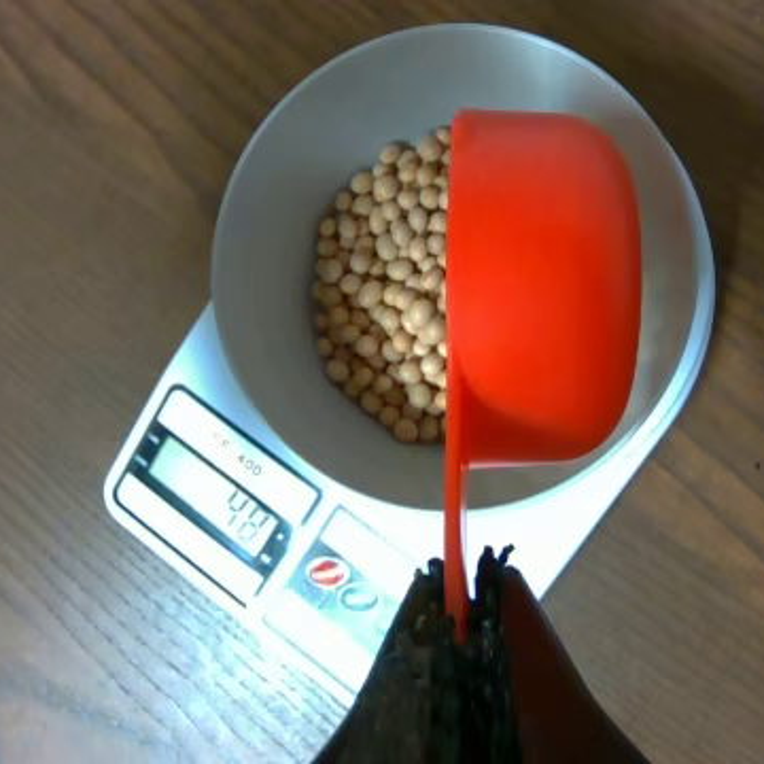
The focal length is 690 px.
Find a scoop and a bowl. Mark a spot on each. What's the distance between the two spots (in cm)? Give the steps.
Scoop: pixel (546, 236), depth ≈ 9.2 cm
Bowl: pixel (391, 92), depth ≈ 18.3 cm
Gap in the image plane ≈ 6.4 cm
Depth gap = 18.3 − 9.2 = 9.1 cm
Total distance = √(gap in the image plane² + depth gap²) = √(6.4² + 9.1²) = 11.1 cm
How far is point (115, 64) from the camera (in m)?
0.272
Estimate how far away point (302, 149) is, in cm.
18.7
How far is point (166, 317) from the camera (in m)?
0.270
